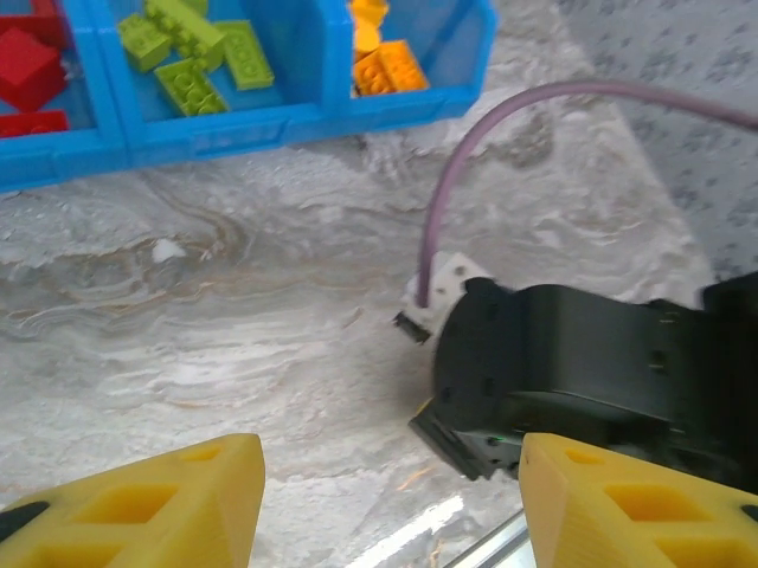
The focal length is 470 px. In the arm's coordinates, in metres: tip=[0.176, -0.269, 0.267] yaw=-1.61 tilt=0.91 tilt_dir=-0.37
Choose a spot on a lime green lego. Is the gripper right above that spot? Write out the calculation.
Lime green lego: at (187, 88)
Spot straight below the gripper: (244, 471)
Offset right in the picture: about -0.079 m
Offset up in the picture: about 0.272 m
Picture right, in the arm's axes = (cos(yaw), sin(yaw)) = (cos(-1.61), sin(-1.61)) = (-0.039, -0.999)
Picture up, in the arm's axes = (-sin(yaw), cos(yaw)) = (0.999, -0.039)
Move = offset right * picture right + offset up * picture up = -0.079 * (-0.039, -0.999) + 0.272 * (0.999, -0.039) = (0.275, 0.068) m
New position = tip + move = (0.176, -0.269) + (0.275, 0.068) = (0.451, -0.201) m
Distance to move = sqrt(0.275^2 + 0.068^2) = 0.283 m
Lined up (within 0.02 m)? 0.283 >= 0.02, so no
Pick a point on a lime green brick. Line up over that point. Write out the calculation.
Lime green brick: at (198, 42)
Spot straight below the gripper: (244, 471)
Offset right in the picture: about -0.077 m
Offset up in the picture: about 0.313 m
Picture right, in the arm's axes = (cos(yaw), sin(yaw)) = (cos(-1.61), sin(-1.61)) = (-0.039, -0.999)
Picture up, in the arm's axes = (-sin(yaw), cos(yaw)) = (0.999, -0.039)
Move = offset right * picture right + offset up * picture up = -0.077 * (-0.039, -0.999) + 0.313 * (0.999, -0.039) = (0.316, 0.065) m
New position = tip + move = (0.176, -0.269) + (0.316, 0.065) = (0.492, -0.204) m
Distance to move = sqrt(0.316^2 + 0.065^2) = 0.323 m
Lined up before the move (within 0.02 m)? 0.323 >= 0.02, so no
